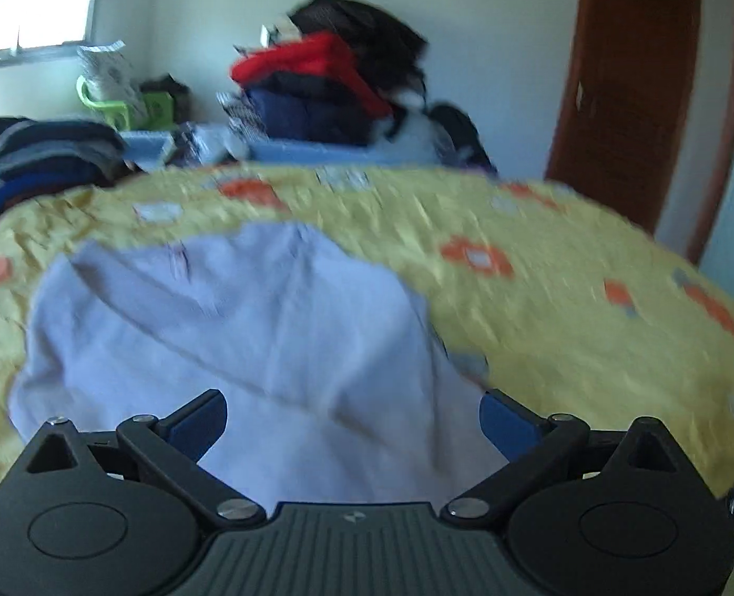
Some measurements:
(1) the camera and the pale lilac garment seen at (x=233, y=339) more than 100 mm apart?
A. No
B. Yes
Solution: B
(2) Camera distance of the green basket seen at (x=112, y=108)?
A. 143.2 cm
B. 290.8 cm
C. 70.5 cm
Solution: A
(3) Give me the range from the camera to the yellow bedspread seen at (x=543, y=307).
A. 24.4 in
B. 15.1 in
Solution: B
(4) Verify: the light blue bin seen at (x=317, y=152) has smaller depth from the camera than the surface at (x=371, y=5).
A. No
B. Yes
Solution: B
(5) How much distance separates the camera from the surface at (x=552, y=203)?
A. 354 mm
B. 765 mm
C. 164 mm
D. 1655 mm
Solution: B
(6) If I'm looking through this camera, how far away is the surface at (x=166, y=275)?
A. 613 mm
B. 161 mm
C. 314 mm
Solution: C
